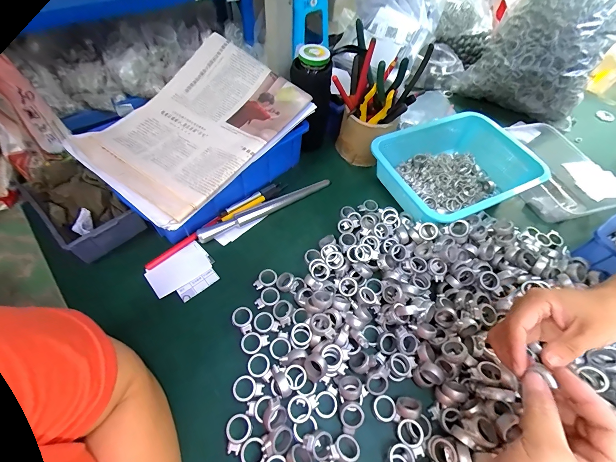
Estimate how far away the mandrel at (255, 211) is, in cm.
46.9
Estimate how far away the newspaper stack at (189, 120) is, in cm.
41.6
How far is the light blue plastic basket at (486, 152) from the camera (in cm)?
49.8
